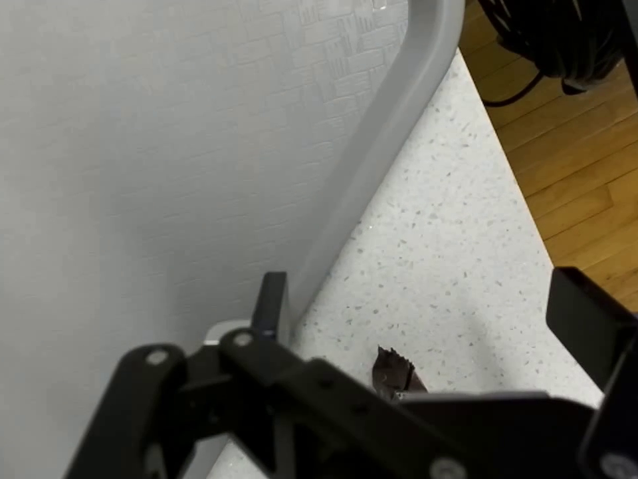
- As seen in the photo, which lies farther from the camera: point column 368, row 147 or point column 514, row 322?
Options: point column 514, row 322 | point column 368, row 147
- point column 514, row 322
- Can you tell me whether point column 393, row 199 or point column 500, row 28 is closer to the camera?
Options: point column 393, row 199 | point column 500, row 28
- point column 393, row 199
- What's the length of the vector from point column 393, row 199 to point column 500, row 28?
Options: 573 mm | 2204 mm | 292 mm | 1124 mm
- 292 mm
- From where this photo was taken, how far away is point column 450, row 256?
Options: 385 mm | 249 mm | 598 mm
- 249 mm
